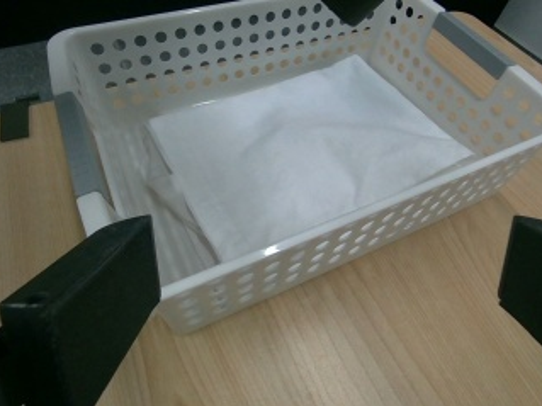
Question: Tell me the distance from the viewpoint to the basket at 345,247. I need it in mm. Format: JSON
Answer: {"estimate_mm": 218}

Question: Work out how far pixel 272,294 is from the camera's viewpoint. I need it in mm. Format: JSON
Answer: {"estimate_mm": 232}

Question: Of the two, pixel 481,235 and pixel 19,106, which is closest to the camera? Format: JSON
Answer: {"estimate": "pixel 481,235"}

Question: Checking: how far is pixel 291,277 from my camera right now? I need it in mm. Format: JSON
Answer: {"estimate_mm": 221}

Question: What depth does the camera see pixel 456,272 at? I need it in mm. Format: JSON
Answer: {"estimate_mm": 250}

Question: depth of pixel 456,197
I need it in mm. Format: JSON
Answer: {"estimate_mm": 241}

Question: Tell me the distance between the camera and pixel 527,106. I need it in mm. Format: JSON
Answer: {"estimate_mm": 247}

Question: what is distance between the basket at 345,247 and pixel 481,235
I need it in mm. Format: JSON
Answer: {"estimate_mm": 125}

